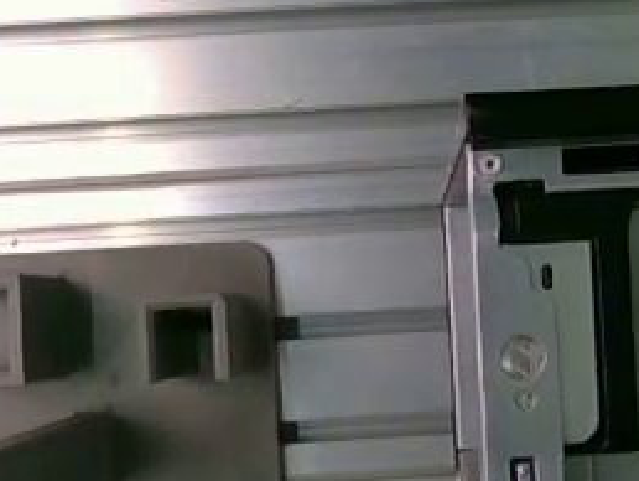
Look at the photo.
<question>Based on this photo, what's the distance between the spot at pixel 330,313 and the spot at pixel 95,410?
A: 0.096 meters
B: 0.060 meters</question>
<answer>A: 0.096 meters</answer>
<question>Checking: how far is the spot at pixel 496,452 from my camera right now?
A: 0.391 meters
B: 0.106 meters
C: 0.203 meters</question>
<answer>C: 0.203 meters</answer>
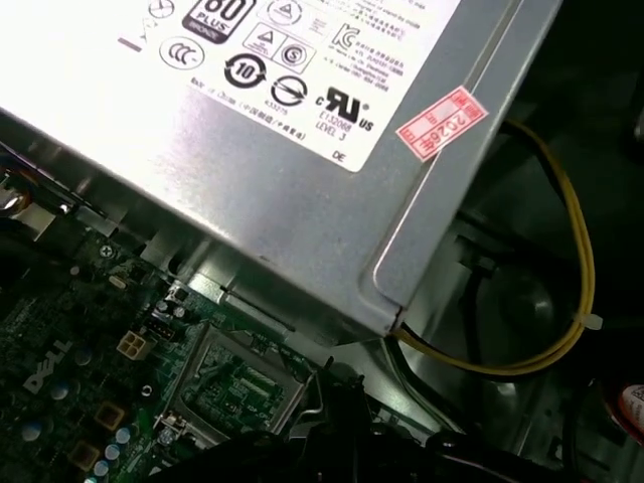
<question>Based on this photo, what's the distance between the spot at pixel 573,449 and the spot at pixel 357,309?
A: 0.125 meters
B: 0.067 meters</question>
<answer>A: 0.125 meters</answer>
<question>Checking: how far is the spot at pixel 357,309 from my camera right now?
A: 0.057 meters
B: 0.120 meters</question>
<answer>A: 0.057 meters</answer>
